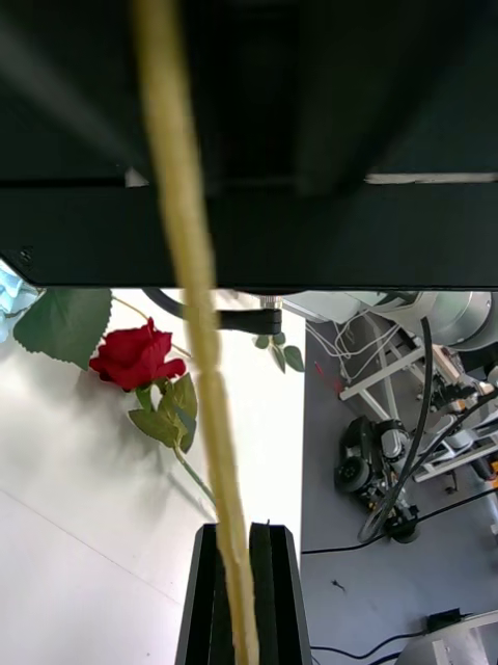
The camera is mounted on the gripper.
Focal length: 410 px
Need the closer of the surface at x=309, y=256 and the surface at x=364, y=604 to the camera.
That would be the surface at x=309, y=256.
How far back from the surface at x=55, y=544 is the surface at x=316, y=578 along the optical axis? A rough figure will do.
About 138 centimetres further away.
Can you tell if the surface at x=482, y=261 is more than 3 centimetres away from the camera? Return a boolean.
true
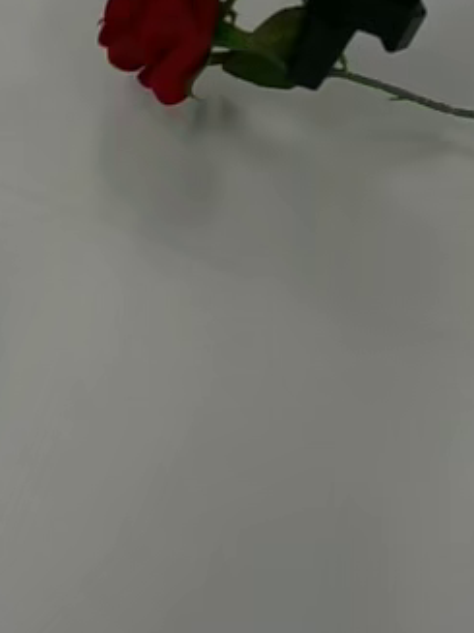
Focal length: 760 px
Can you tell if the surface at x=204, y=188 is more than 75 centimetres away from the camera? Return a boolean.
false
